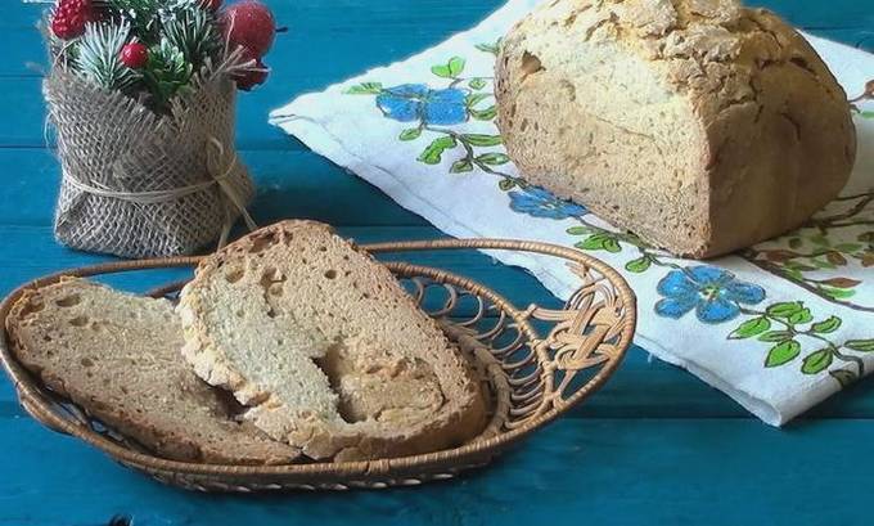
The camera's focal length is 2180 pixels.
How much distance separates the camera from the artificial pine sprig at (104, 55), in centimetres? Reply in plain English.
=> Relative to the camera, the artificial pine sprig at (104, 55) sits at a depth of 105.9 centimetres.
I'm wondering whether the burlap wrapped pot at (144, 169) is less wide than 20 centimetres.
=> Yes.
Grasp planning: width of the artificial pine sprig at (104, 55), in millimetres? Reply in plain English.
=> The width across the artificial pine sprig at (104, 55) works out to 28 millimetres.
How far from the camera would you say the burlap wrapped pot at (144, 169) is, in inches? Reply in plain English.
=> From the viewpoint of this photo, the burlap wrapped pot at (144, 169) is 42.9 inches away.
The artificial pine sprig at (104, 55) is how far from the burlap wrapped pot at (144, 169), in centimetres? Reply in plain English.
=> The estimated distance from the artificial pine sprig at (104, 55) to the burlap wrapped pot at (144, 169) is 6.3 centimetres.
